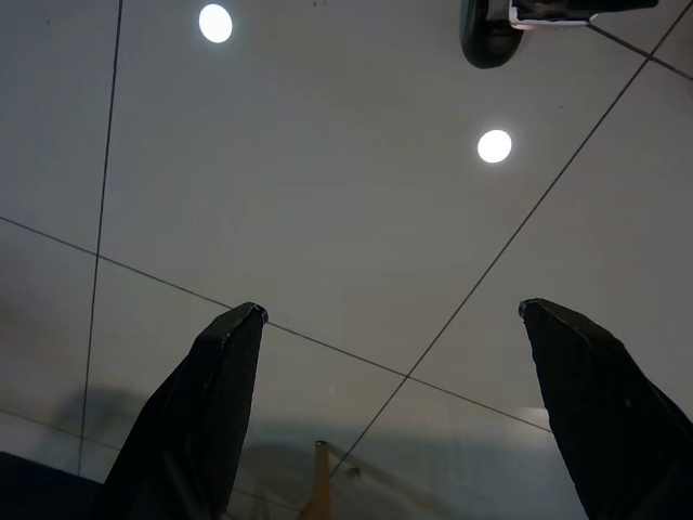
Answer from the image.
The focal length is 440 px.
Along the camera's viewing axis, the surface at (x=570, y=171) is 60.2 cm out.
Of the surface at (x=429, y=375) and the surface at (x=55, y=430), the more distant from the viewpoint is the surface at (x=55, y=430).
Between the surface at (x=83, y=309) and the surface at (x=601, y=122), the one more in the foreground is the surface at (x=601, y=122).
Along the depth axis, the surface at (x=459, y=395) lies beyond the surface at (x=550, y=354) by 73.9 cm.
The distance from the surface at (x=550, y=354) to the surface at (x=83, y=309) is 89.4 cm.
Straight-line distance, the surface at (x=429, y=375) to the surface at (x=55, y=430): 83.1 cm.
